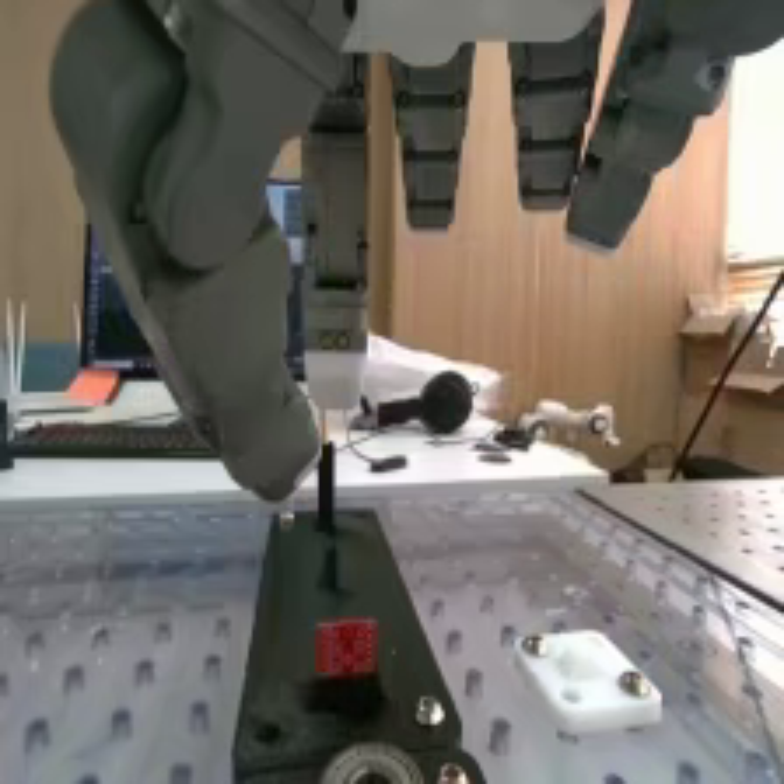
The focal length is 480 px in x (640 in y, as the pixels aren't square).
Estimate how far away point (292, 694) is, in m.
0.160
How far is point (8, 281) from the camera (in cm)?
236.5
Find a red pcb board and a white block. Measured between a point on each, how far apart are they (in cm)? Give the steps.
Red pcb board: pixel (348, 649), depth ≈ 16.1 cm
White block: pixel (593, 684), depth ≈ 17.1 cm
Gap in the image plane ≈ 8.8 cm
Depth gap = 17.1 − 16.1 = 1.0 cm
Straight-line distance = √(gap in the image plane² + depth gap²) = √(8.8² + 1.0²) = 8.9 cm
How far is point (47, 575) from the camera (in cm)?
25.6
